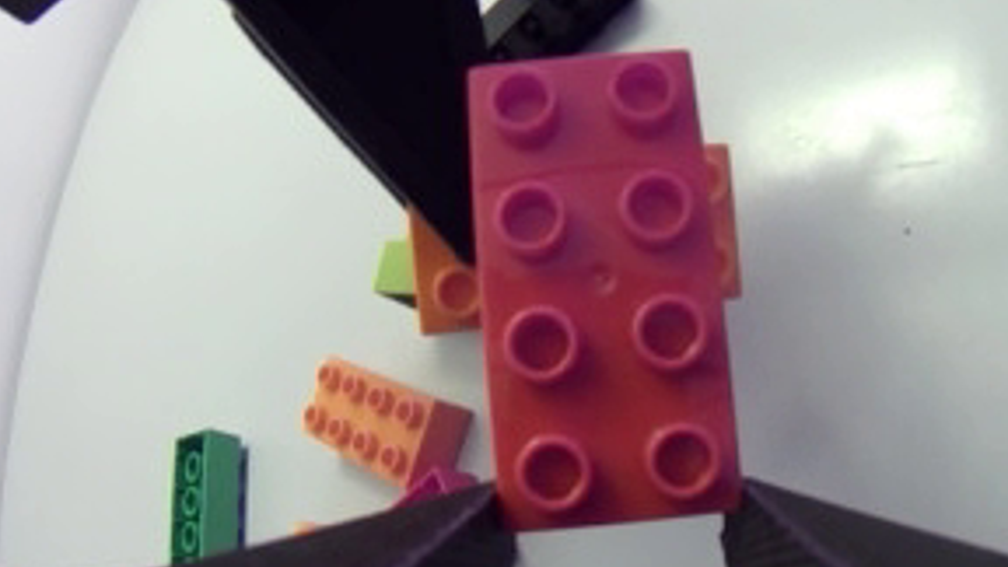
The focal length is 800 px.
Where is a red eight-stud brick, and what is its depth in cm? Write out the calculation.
Pixel: (596, 292)
Opposite edges: (587, 54), (626, 521)
Size in pixels = sqrt((626 - 587)**2 + (521 - 54)**2) = 469 px
Real size ~ 6.4 cm
Distance = focal length * real size / size in pixels = 800 * 6.4 / 469 = 10.9 cm
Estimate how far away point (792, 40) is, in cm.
24.2
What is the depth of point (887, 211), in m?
0.207
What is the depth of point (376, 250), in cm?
31.9
